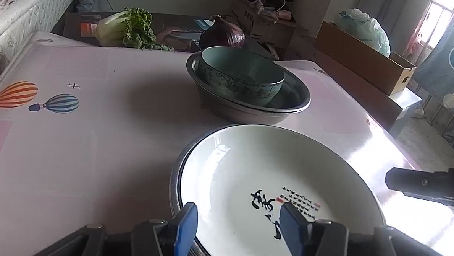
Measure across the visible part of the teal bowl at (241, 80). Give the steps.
Actual size ≈ 10.4 cm
Edges: (200, 62), (281, 86)
Size in the image = √((281 − 200)² + (86 − 62)²) = 84 px
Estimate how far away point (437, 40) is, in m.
2.020
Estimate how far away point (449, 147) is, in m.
1.911
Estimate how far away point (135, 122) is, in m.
0.302
